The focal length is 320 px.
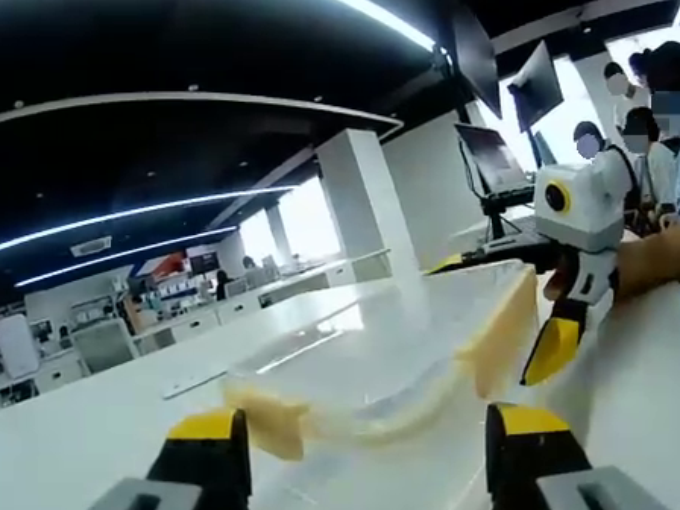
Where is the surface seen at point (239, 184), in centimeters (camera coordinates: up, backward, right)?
(133.7, -576.6, -192.4)

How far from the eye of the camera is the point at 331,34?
8.627ft

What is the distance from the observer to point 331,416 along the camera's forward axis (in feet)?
0.313

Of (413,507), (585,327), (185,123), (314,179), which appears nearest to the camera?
(413,507)

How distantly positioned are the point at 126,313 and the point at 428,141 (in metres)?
4.896

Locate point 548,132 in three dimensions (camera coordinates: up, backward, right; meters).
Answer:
(1.810, -3.668, 2.986)

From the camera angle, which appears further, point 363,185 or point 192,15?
point 363,185

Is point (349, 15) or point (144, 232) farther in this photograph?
point (144, 232)

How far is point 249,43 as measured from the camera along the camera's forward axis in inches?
95.64

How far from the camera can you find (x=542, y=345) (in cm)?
16.0

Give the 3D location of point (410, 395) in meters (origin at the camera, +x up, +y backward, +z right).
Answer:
(-0.045, -0.094, 0.022)

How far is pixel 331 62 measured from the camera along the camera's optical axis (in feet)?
10.246

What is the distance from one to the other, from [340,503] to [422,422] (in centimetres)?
9.3

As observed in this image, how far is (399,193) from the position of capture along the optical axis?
5.559 meters

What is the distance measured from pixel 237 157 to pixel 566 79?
517.5cm

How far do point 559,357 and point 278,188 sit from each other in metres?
6.321

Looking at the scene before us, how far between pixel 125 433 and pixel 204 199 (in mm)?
5855

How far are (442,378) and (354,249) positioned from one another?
15.913ft

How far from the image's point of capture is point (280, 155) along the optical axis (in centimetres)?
516.1

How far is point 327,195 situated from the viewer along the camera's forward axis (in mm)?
5361

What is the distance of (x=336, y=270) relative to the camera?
332.5 cm

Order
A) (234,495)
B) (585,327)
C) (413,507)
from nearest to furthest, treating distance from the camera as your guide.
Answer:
(234,495)
(413,507)
(585,327)
